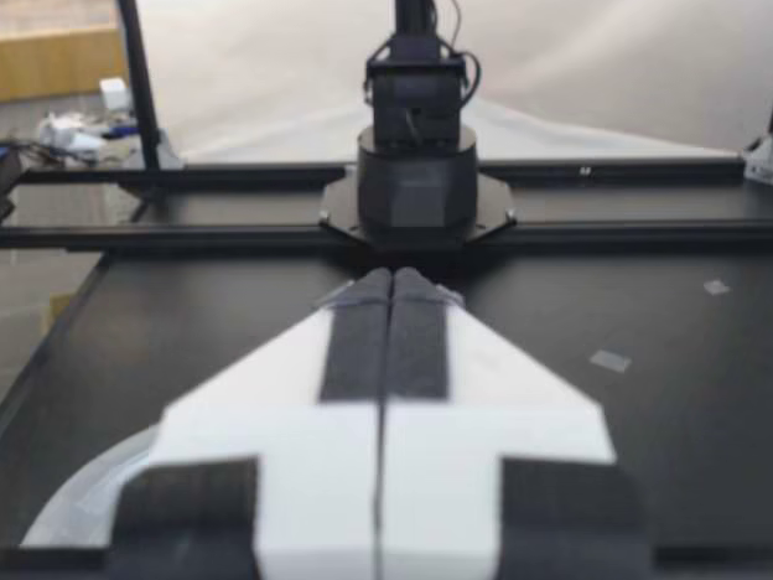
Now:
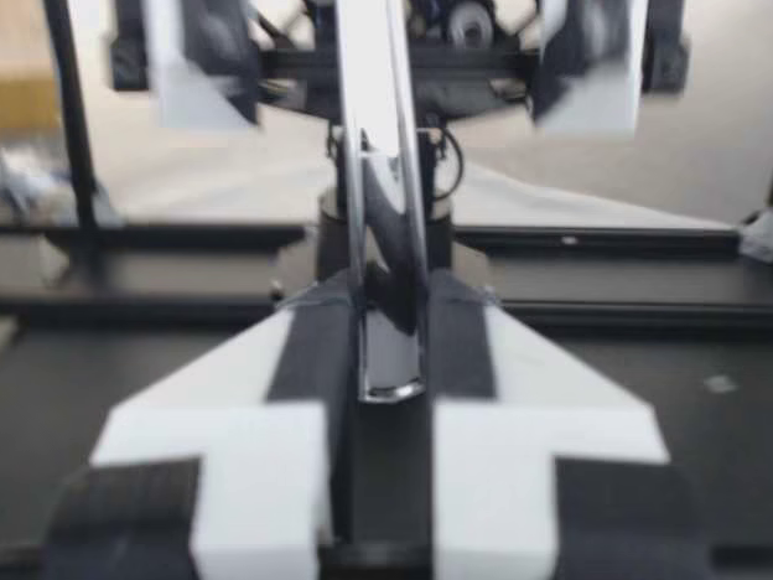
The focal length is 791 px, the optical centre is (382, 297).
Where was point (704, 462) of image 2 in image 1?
[697, 350]
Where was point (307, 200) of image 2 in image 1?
[348, 141]
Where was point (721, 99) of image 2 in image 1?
[727, 35]
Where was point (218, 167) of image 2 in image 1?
[264, 116]
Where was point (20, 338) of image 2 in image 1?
[107, 267]
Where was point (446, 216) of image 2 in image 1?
[472, 149]
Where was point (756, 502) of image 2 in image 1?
[739, 379]
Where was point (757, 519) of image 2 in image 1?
[739, 391]
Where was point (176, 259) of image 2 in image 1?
[233, 198]
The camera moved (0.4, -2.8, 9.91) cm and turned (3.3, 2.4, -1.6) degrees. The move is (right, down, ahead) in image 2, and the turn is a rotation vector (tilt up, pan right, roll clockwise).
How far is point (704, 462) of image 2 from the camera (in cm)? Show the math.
In image 1: (697, 350)
Lens distortion: small
Corrected for the turn = (697, 350) rotated by (-3.3, -2.4, 1.6) degrees = (659, 403)
Disparity in y = 403 - 462 = -59 px
Pixels from centre = 403 - 297 = 106 px
Depth = (focal length * move down - pixels from centre * move ahead) / disparity = (791 * (-2.8) - 106 * 9.91) / (-59) = (-2214.8 - 1050.46) / (-59) = -3265.26 / (-59) = 55.3 cm
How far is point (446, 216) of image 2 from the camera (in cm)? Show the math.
In image 1: (472, 149)
Lens distortion: small
Corrected for the turn = (472, 149) rotated by (-3.3, -2.4, 1.6) degrees = (441, 198)
Disparity in y = 198 - 216 = -18 px
Pixels from centre = 198 - 297 = -99 px
Depth = (focal length * move down - pixels from centre * move ahead) / disparity = (791 * (-2.8) - (-99) * 9.91) / (-18) = (-2214.8 - (-981.09)) / (-18) = -1233.71 / (-18) = 68.5 cm
